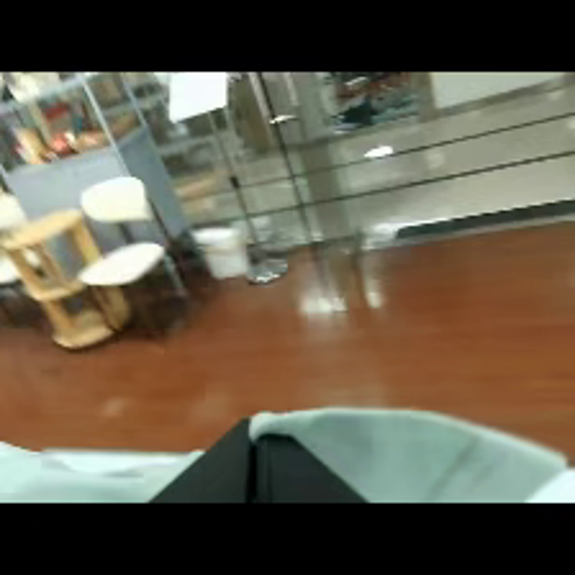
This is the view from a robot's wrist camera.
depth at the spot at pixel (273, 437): 175 mm
